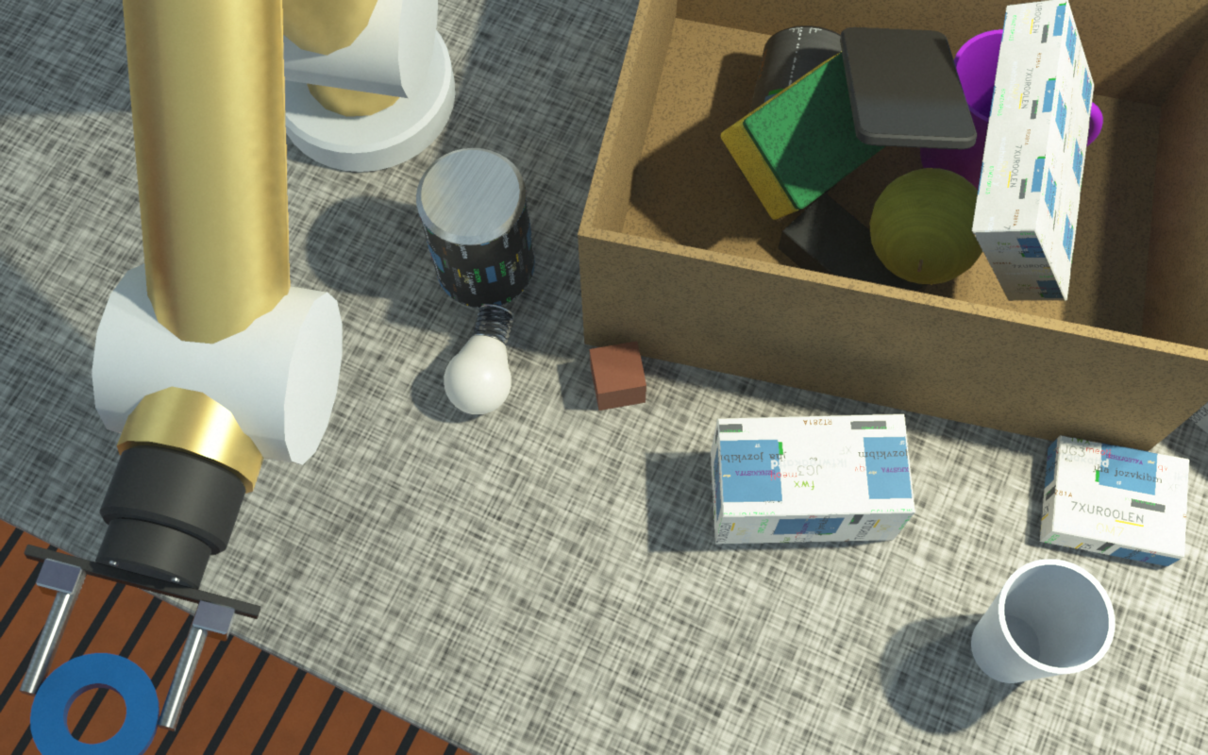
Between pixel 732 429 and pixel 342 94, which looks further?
pixel 342 94

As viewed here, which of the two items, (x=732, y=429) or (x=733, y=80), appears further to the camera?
(x=733, y=80)

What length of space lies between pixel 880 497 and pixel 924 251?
172mm

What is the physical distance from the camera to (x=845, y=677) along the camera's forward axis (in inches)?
34.04

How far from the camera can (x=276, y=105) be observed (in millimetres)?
716

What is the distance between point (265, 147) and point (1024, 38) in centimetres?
46.6

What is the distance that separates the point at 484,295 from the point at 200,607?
12.26 inches

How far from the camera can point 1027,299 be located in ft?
2.770

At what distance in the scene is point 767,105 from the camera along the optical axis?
871 millimetres

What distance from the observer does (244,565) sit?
897mm

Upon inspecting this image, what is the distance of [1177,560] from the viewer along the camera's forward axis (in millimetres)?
872

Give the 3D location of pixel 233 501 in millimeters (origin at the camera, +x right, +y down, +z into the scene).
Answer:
(-215, 72, 759)

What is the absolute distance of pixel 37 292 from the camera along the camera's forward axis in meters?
0.975

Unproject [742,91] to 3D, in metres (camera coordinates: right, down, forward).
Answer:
(0.109, -0.225, 1.029)

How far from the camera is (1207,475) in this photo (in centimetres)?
91.3

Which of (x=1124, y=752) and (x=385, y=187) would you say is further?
(x=385, y=187)

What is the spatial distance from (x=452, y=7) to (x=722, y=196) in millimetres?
278
